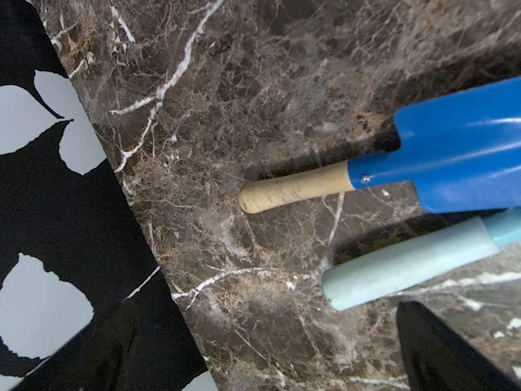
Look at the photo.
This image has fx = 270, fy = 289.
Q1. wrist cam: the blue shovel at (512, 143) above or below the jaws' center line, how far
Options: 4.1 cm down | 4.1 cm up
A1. 4.1 cm up

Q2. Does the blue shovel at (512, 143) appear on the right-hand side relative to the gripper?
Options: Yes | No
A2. Yes

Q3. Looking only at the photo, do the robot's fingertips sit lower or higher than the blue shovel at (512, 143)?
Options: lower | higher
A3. lower

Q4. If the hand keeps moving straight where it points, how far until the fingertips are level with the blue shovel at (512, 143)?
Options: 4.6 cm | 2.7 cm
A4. 4.6 cm

